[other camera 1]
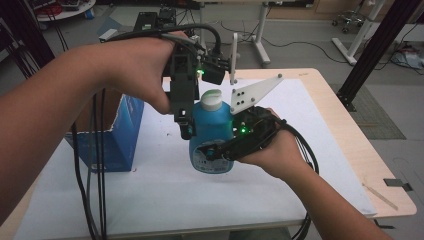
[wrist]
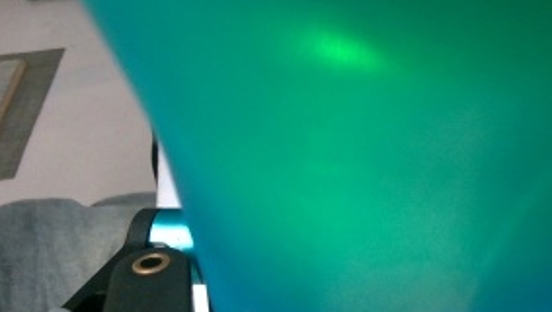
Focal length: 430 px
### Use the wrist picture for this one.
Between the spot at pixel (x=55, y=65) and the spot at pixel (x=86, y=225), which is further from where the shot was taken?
spot at pixel (x=55, y=65)

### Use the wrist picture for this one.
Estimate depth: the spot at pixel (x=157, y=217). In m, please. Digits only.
0.10

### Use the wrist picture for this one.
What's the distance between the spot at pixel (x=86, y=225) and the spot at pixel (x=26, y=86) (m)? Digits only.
1.40

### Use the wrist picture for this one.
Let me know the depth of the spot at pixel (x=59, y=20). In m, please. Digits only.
1.83

